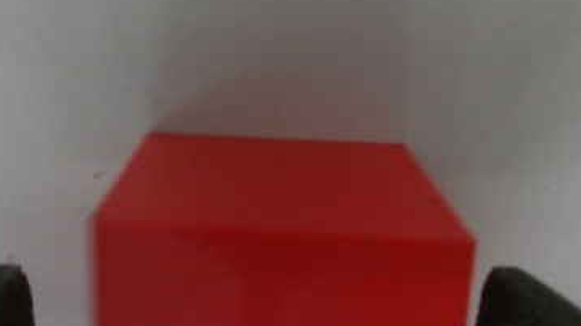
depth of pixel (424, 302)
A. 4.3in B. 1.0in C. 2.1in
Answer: A.
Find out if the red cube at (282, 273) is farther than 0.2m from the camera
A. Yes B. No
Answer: B.
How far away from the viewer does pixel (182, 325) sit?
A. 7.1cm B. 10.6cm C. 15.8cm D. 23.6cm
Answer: B.
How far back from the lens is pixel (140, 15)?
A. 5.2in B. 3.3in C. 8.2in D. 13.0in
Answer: A.
